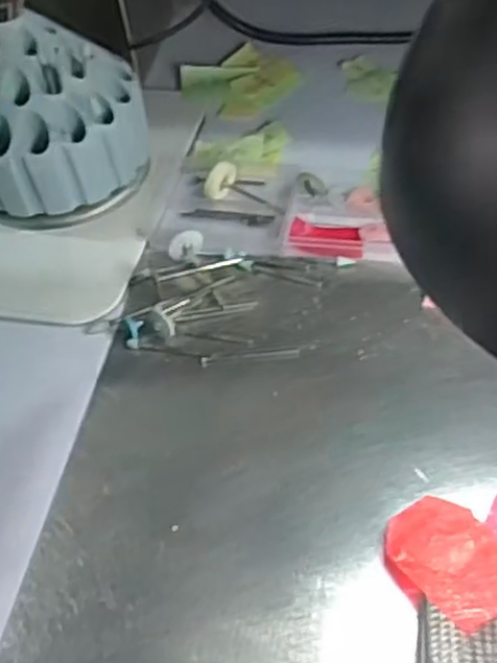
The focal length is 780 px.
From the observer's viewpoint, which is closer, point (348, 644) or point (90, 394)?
point (348, 644)

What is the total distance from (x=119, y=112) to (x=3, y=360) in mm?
140

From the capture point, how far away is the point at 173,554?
0.295 m

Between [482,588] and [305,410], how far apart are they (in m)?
0.109

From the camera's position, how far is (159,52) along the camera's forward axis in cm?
54.2

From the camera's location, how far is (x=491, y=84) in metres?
0.166

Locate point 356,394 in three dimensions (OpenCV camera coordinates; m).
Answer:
(0.047, 0.028, 0.335)

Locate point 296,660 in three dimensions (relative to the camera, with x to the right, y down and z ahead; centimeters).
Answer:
(1.6, 11.6, 26.4)

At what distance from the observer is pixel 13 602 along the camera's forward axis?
0.950ft

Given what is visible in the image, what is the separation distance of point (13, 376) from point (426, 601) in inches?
8.31

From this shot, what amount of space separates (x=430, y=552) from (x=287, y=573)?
0.054 meters

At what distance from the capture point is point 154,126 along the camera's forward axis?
0.481 m

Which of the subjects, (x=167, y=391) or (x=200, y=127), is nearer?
(x=167, y=391)

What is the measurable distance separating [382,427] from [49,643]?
153 mm

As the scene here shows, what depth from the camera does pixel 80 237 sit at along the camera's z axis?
1.403 feet

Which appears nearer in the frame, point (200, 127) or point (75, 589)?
point (75, 589)

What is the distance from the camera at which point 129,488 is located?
12.52 inches

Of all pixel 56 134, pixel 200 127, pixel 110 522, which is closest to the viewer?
pixel 110 522

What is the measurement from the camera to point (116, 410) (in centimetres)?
34.6

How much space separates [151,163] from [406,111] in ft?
0.972

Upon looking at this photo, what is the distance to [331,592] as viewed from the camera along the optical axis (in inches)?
10.99

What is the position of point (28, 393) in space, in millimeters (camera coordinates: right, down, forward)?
(-97, 28, 358)

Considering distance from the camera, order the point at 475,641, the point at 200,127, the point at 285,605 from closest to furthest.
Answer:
the point at 475,641
the point at 285,605
the point at 200,127
